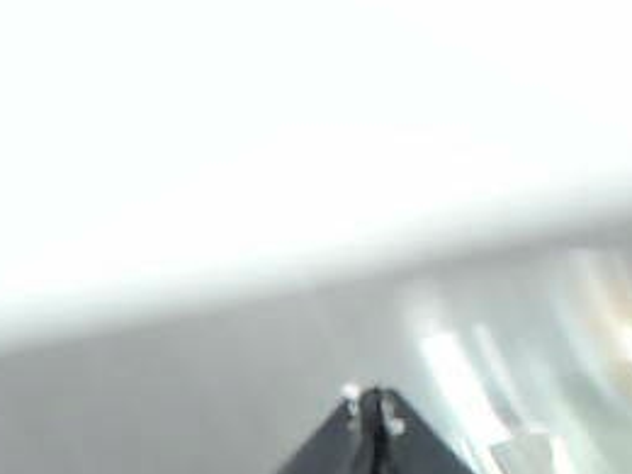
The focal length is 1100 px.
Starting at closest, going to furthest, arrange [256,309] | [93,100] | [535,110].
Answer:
[256,309], [93,100], [535,110]

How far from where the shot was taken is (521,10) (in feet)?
3.011

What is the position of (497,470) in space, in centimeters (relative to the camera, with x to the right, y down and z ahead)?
(6.9, 8.9, 42.3)

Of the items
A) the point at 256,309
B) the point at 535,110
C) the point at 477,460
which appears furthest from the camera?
the point at 535,110

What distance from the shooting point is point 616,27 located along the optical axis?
954mm

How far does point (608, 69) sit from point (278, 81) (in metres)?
0.310

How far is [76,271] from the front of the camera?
0.827 meters

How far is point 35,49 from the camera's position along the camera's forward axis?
0.798 meters

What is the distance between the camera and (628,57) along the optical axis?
97.2 centimetres

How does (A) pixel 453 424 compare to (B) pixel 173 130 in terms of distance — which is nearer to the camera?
(A) pixel 453 424

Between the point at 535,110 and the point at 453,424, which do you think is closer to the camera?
the point at 453,424

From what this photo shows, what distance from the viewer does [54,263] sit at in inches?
33.00

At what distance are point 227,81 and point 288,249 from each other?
141 millimetres

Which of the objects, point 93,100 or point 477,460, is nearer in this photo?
point 477,460

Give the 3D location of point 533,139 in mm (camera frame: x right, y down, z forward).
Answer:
(193, -86, 969)

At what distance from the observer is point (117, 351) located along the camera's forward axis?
71.5 centimetres

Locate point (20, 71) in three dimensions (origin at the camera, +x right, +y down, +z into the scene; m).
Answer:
(-0.211, -0.119, 0.801)

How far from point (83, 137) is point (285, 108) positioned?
15.9cm

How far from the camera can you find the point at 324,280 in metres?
0.779

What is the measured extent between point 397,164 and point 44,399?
1.258ft

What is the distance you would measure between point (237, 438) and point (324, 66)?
0.362 meters

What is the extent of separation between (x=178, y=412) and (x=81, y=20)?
31.3 cm

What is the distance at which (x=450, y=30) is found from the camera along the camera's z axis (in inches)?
35.58
